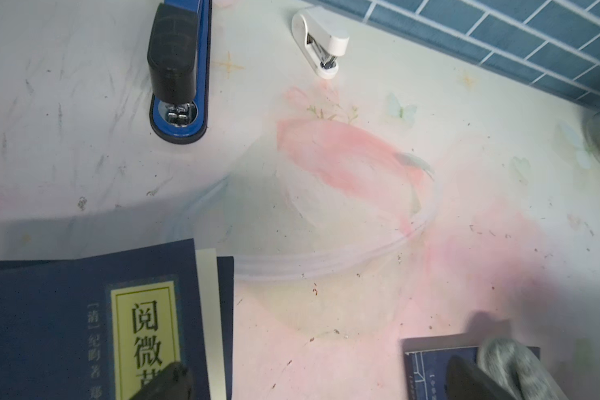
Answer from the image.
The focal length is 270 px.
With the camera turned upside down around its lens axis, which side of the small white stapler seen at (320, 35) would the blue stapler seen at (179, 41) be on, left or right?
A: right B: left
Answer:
A
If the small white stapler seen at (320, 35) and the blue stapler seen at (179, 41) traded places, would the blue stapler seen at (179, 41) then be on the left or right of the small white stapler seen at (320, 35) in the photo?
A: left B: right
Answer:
B
